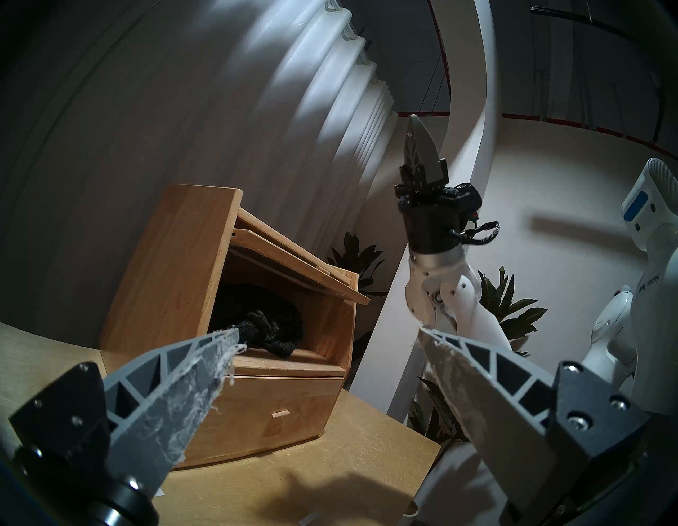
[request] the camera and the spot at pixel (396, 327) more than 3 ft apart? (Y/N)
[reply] Y.
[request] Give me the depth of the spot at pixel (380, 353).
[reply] 4.0 ft.
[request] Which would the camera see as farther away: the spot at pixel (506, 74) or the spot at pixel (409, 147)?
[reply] The spot at pixel (506, 74).
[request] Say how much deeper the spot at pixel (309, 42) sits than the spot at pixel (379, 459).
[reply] 2.7 ft.
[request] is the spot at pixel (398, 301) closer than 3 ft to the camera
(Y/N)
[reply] N.
